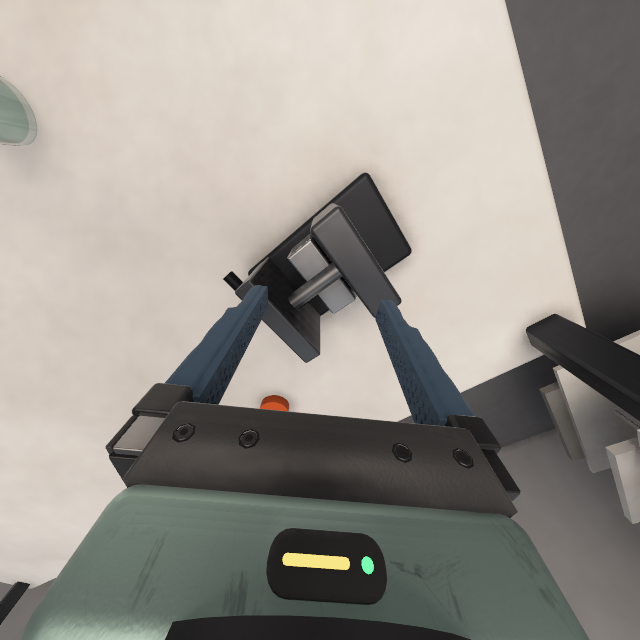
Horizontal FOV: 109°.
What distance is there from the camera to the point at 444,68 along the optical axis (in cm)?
25.7

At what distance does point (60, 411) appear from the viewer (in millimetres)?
525

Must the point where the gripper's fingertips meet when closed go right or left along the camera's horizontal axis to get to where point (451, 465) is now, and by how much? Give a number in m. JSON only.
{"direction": "right", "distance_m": 0.029}

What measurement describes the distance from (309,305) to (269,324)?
107 mm

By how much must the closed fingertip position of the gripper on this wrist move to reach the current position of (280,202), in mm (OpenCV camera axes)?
(-58, -153, 153)

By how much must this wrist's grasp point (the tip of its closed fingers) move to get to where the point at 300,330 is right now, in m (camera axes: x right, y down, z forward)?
(-0.026, 0.025, 0.106)

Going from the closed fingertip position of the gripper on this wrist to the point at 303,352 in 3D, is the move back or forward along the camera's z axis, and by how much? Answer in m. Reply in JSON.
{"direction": "forward", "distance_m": 0.115}

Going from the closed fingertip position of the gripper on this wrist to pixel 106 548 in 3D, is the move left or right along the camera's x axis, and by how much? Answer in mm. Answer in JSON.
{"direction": "left", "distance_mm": 36}

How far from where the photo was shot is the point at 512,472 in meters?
1.664

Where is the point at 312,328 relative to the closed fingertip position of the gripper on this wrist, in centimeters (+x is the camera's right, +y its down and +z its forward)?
(-1.3, 2.4, 14.3)

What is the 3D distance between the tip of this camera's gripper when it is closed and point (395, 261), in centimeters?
21.4

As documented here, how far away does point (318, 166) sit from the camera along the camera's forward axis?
0.986 ft

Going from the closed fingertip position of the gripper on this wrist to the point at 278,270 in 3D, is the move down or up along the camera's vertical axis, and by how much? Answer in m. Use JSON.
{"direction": "up", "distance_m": 0.059}

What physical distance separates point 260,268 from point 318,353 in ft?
0.417

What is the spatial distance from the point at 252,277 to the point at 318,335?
0.119 meters

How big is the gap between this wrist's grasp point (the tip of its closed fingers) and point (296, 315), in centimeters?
12.6

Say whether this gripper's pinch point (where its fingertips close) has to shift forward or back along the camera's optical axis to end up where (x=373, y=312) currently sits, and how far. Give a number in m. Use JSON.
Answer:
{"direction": "forward", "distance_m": 0.089}

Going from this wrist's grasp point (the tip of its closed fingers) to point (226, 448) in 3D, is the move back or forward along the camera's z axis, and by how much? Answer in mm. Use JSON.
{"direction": "back", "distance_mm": 116}

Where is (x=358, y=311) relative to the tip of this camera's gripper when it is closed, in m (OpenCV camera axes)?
(0.066, -0.003, 0.235)

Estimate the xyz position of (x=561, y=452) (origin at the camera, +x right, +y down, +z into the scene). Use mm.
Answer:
(1681, 923, 1582)
